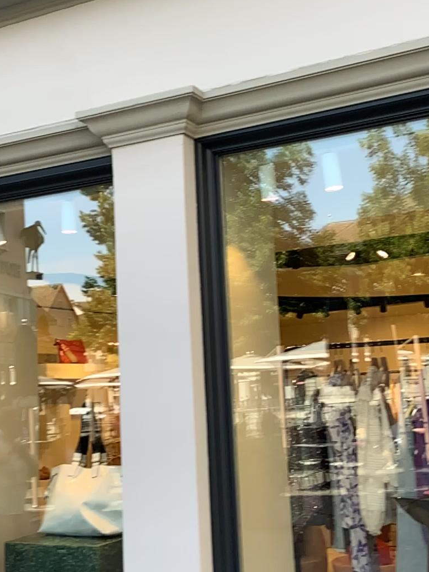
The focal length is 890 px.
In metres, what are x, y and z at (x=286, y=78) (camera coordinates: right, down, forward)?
(0.24, -0.70, 3.00)

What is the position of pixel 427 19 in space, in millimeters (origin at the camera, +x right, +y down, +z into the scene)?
(674, -841, 2797)

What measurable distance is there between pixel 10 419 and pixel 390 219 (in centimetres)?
190

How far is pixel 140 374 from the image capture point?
314 cm

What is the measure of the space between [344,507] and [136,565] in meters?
1.13

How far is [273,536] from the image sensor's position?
3.51m

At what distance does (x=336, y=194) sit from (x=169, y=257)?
3.71 ft

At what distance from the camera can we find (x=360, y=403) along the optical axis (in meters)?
3.87

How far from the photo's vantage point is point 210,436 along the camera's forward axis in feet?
10.2

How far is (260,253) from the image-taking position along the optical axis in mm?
3941

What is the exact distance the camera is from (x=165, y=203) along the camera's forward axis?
3148 millimetres

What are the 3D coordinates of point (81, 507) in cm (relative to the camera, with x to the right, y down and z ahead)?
(-55, 92, 370)

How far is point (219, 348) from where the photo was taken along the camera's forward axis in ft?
10.5

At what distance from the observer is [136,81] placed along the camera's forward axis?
3277 mm

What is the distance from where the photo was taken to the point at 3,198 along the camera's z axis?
3.82m

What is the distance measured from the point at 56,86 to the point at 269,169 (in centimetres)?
101
